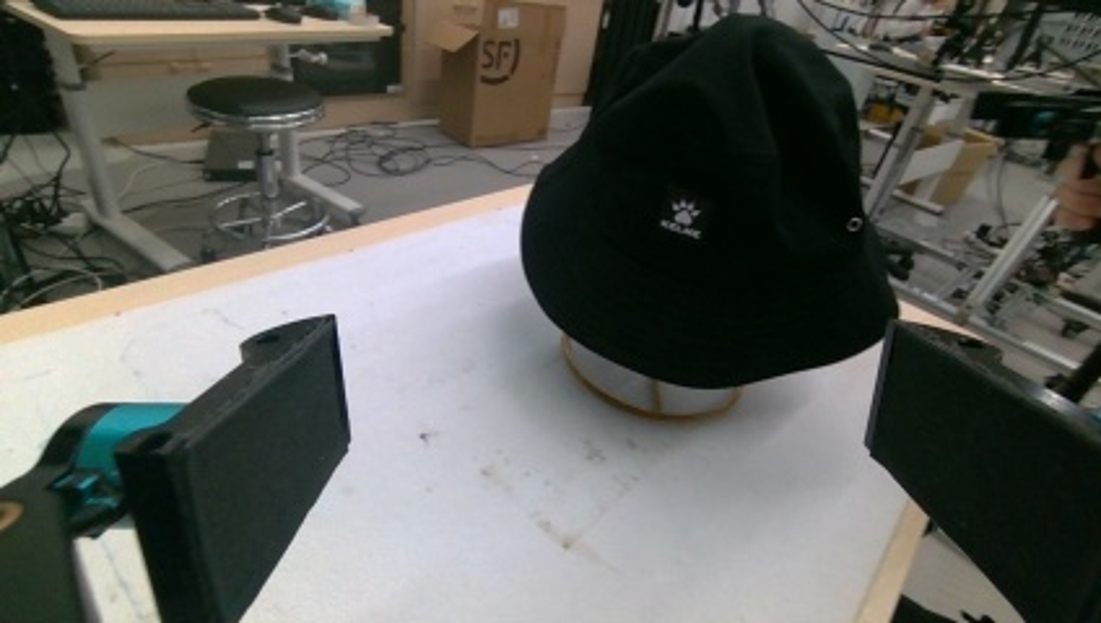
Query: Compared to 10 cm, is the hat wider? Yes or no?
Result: Yes
